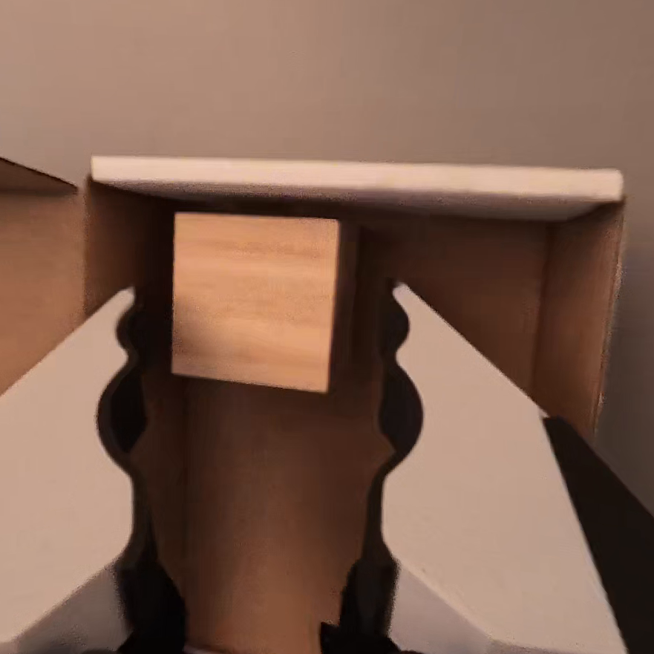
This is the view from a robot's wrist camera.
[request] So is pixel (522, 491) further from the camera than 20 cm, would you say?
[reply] No
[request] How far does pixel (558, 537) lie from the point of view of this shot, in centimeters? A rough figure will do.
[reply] 8 cm
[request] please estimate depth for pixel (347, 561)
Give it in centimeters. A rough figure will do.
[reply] 18 cm
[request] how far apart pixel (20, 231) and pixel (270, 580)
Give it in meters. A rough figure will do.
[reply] 0.13 m
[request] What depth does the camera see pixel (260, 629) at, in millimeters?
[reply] 193 mm
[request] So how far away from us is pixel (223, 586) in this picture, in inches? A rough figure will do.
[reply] 8 in
